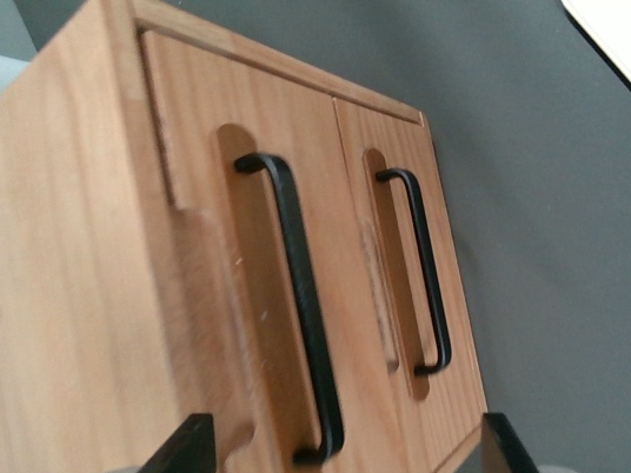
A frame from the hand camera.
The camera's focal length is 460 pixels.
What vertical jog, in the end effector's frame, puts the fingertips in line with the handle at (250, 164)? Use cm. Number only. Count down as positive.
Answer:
-9.4
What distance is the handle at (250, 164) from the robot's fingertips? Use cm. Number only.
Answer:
14.0
